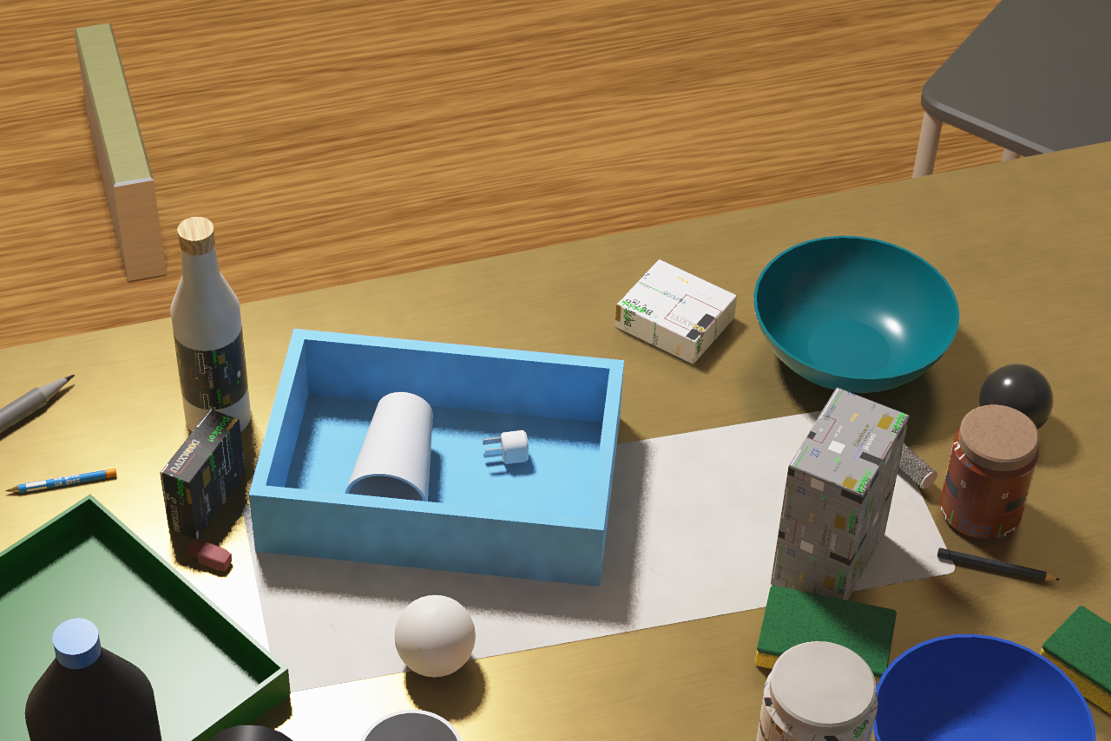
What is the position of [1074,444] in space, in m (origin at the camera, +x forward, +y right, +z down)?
(2.042, 0.476, 0.068)

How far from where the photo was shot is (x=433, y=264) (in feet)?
11.61

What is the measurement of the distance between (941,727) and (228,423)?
0.66m

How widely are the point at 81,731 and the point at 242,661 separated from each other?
1.162 ft

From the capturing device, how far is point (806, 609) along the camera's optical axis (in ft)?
6.13

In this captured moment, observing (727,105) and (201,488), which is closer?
(201,488)

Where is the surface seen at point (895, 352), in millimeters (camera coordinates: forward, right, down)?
(2111, 322, -17)

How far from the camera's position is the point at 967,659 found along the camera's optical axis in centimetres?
181.8

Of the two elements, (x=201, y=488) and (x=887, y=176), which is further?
(x=887, y=176)

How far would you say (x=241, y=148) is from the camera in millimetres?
3722

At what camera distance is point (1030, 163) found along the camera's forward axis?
2.32 m

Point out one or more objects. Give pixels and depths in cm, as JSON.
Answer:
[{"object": "box", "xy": [675, 311], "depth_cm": 210.5}, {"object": "plug", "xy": [210, 555], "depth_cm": 190.5}]

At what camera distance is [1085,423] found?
2060mm

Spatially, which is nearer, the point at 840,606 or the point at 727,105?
the point at 840,606

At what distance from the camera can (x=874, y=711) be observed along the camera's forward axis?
5.513ft

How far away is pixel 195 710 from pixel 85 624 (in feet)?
1.13

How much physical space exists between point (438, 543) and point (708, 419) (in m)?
0.31

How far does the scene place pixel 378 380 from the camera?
203.2cm
